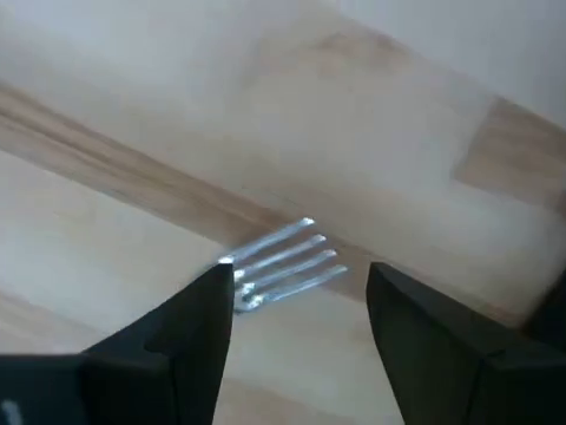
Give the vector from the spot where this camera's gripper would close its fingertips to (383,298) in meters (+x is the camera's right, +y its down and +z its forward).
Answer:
(0.020, 0.002, -0.015)

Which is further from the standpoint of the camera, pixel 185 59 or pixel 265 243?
pixel 265 243

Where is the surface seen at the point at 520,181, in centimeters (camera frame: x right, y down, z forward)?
(9.7, -1.3, 16.1)

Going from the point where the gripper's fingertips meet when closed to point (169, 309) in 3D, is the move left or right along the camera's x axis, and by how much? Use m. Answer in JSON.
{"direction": "left", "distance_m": 0.027}

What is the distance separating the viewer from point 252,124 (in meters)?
0.147

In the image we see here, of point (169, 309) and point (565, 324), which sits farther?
point (565, 324)

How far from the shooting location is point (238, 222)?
0.159m

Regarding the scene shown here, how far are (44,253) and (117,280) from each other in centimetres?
3.2

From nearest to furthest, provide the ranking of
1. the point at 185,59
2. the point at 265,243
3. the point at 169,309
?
1. the point at 169,309
2. the point at 185,59
3. the point at 265,243

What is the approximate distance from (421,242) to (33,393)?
0.512 feet

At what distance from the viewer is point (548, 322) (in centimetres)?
17.4

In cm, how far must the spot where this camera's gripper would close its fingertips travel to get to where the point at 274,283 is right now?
6.2

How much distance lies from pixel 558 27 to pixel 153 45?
146 millimetres

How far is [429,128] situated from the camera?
5.96 inches

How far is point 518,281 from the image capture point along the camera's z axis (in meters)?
0.176

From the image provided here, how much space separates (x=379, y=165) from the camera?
0.509 feet

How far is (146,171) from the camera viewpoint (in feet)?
0.490

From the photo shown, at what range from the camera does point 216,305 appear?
80 mm

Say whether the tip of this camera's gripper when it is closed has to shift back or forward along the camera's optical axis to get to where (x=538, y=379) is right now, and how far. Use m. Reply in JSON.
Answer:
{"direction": "back", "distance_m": 0.060}

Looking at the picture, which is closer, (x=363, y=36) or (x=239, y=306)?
(x=363, y=36)

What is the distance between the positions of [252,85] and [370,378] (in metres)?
0.147

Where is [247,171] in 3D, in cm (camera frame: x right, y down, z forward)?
(-1.5, -1.6, 15.2)

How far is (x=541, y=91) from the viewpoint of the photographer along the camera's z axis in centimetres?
15.0

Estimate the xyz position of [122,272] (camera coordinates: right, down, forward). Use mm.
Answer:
(-70, 26, 162)

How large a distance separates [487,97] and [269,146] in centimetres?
8.5

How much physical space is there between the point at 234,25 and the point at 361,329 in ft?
0.458

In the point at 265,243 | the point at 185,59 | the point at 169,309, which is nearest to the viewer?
the point at 169,309
